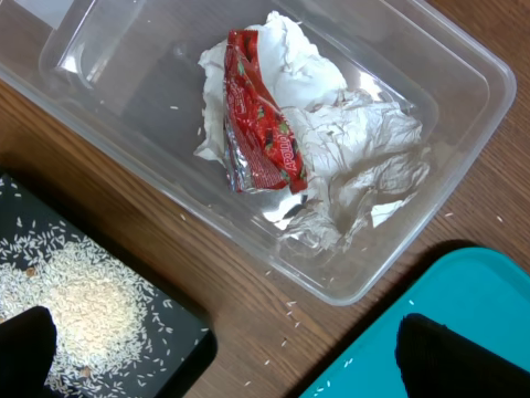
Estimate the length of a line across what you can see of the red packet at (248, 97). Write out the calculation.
Physical span ≈ 12.1 cm
Endpoints: (234, 30), (269, 189)
Apparent span = √((269 − 234)² + (189 − 30)²) = 163 px
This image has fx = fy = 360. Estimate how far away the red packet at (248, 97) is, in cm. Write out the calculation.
Distance = focal length × physical span ÷ apparent span = 360 × 12.1 ÷ 163 = 26.7 cm
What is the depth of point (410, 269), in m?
0.337
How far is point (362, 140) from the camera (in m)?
0.301
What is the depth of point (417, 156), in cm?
25.9
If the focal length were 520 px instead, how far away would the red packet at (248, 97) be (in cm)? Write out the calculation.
Distance = focal length × physical span ÷ apparent span = 520 × 12.1 ÷ 163 = 38.6 cm
